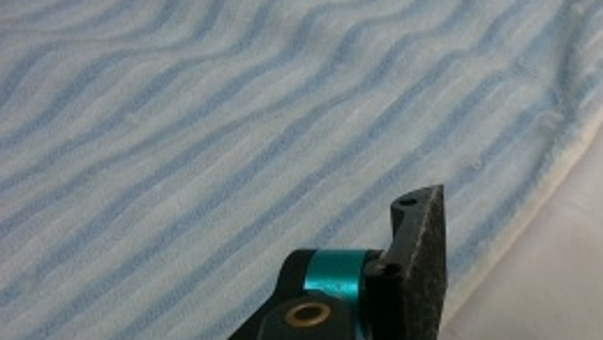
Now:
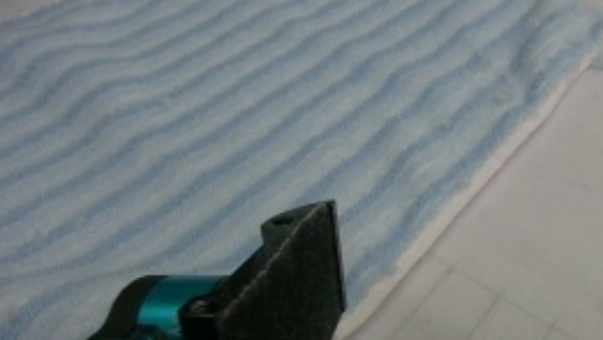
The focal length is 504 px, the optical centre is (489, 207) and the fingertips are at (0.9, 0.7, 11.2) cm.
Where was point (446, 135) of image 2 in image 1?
[474, 174]
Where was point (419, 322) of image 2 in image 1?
out of view
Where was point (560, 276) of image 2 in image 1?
out of view
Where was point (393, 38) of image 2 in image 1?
[411, 36]
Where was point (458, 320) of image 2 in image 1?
out of view
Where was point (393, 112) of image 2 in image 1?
[409, 143]
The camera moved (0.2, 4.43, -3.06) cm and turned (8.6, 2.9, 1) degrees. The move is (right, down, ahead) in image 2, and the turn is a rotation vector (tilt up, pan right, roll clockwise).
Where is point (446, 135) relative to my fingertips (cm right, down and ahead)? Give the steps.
In image 1: (474, 174)
Lens distortion: small
Without the rotation = (474, 174) rotated by (-8.6, -2.9, -1) degrees = (448, 250)
Shift in y = 250 - 135 = 115 px
Pixels from centre = 250 - 207 = 43 px
Depth = (focal length × move down - pixels from centre × move ahead) / shift = (504 × 4.43 - 43 × (-3.06)) / 115 = (2232.72 - (-131.58)) / 115 = 2364.3 / 115 = 20.6 cm
Right of the camera = (x - centre x) × depth / focal length = (446 - 489) × 20.6 / 504 = -1.8 cm
Down from the camera = (y - centre y) × depth / focal length = (135 - 207) × 20.6 / 504 = -2.9 cm
Offset = (right, down, depth) - fingertips = (-1.8, -2.9, 20.6) - (0.9, 0.7, 11.2) = (-2.7, -3.6, 9.4) cm
If I closed now, would that point be between the fingertips? no
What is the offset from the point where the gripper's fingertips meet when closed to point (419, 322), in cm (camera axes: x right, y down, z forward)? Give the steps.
In image 1: out of view, so can't triangulate
Depth by eye ≈ 15.7 cm
Right of the camera = (x - centre x) × depth / focal length = (419 - 489) × 15.7 / 504 = -2.2 cm
Down from the camera = (y - centre y) × depth / focal length = (322 - 207) × 15.7 / 504 = 3.6 cm
Offset = (right, down, depth) - fingertips = (-2.2, 3.6, 15.7) - (0.9, 0.7, 11.2) = (-3.1, 2.9, 4.5) cm
If I closed now, would that point be between the fingertips? no
